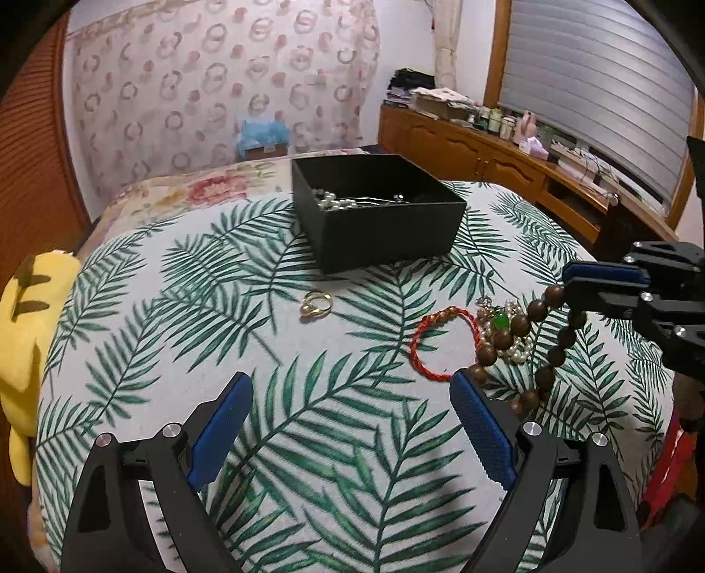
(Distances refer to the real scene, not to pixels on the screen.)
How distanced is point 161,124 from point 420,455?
216.7cm

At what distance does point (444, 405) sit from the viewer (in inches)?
5.70

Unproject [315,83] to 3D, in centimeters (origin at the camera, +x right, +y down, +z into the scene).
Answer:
(-27.2, -160.1, 152.1)

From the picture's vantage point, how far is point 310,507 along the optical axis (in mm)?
102

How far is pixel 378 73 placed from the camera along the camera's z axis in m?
1.615

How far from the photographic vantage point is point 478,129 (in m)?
1.349

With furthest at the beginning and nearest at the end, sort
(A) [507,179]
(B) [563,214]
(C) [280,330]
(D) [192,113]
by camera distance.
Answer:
(D) [192,113], (A) [507,179], (B) [563,214], (C) [280,330]

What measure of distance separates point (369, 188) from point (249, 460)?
0.289m

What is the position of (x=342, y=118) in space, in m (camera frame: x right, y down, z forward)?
(-0.081, -1.427, 1.786)

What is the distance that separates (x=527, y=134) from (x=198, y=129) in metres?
2.123

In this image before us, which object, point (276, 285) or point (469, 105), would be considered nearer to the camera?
point (276, 285)

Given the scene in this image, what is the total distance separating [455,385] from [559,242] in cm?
35.2

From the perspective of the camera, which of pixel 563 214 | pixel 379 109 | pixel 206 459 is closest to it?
pixel 206 459

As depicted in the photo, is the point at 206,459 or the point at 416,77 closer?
the point at 206,459

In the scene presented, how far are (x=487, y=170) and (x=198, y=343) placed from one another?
156.6 cm

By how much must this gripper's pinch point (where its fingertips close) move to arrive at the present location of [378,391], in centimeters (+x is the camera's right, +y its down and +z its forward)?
(1.5, 1.8, 1.9)

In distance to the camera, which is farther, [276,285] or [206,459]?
[276,285]

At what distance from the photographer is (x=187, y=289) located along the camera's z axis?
7.50 inches

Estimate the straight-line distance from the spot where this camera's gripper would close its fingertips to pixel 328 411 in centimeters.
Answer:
3.0

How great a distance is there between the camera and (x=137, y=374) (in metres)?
0.135

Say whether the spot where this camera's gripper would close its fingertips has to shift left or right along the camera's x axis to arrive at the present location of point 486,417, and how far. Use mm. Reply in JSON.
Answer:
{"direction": "right", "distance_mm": 46}

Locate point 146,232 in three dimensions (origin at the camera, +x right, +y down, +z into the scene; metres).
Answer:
(-0.239, -0.078, 0.240)

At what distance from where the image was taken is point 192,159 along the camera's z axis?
1.525 metres

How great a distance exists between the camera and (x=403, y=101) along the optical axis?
5.470ft

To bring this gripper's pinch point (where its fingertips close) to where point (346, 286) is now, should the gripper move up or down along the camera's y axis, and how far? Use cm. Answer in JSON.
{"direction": "up", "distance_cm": 4.5}

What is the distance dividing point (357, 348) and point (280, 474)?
0.089 metres

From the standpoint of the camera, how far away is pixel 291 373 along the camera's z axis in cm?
15.3
